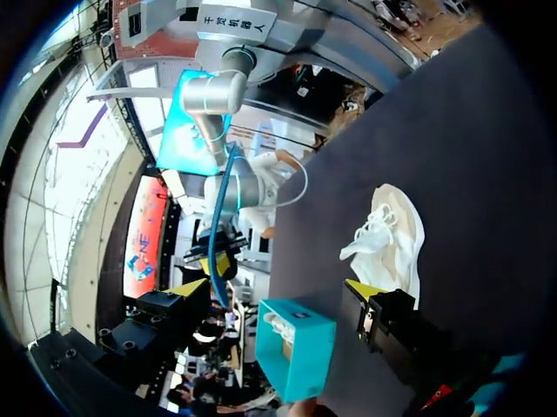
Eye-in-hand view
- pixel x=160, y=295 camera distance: 68 mm.
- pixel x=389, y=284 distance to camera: 253 mm.
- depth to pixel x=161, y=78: 1838 mm.
